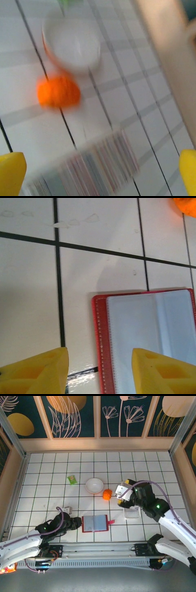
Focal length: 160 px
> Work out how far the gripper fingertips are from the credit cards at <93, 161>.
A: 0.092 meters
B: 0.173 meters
B: 0.173 meters
